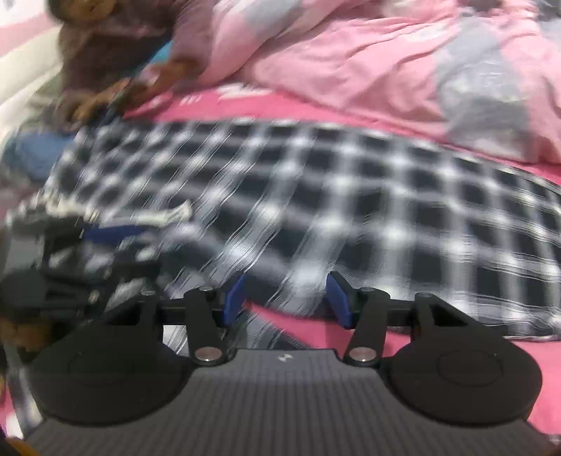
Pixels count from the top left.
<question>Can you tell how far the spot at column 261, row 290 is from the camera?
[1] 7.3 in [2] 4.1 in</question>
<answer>1</answer>
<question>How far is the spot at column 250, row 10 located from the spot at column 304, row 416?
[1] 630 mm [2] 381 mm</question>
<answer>1</answer>
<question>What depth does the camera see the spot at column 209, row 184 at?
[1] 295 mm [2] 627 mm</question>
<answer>1</answer>
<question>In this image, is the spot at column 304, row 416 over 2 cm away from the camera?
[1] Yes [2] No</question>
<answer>1</answer>
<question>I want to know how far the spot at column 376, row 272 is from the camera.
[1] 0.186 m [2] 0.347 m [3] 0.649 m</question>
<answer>1</answer>
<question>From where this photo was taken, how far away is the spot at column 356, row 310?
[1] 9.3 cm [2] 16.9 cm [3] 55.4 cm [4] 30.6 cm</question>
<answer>1</answer>
